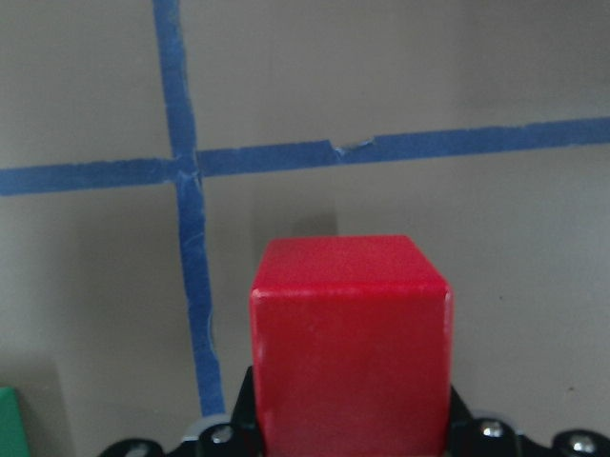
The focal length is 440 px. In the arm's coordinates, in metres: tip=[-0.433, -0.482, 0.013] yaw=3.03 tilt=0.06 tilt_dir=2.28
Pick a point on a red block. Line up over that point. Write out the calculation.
Red block: at (353, 311)
Going straight down, the gripper lands at: (341, 388)
Error right in the picture ≈ -0.002 m
Error up in the picture ≈ 0.044 m
Picture right, in the arm's axes = (cos(yaw), sin(yaw)) = (cos(3.03), sin(3.03)) = (-0.994, 0.111)
Picture up, in the arm's axes = (-sin(yaw), cos(yaw)) = (-0.111, -0.994)
Move = error right · picture right + error up · picture up = -0.002 · (-0.994, 0.111) + 0.044 · (-0.111, -0.994) = (-0.003, -0.044) m
Goal = tip + move = (-0.433, -0.482) + (-0.003, -0.044) = (-0.436, -0.526) m
Length of the move = √((-0.003)² + (-0.044)²) = 0.044 m
Lined up to begin with (within 0.02 m)? 0.044 ≥ 0.02, so no
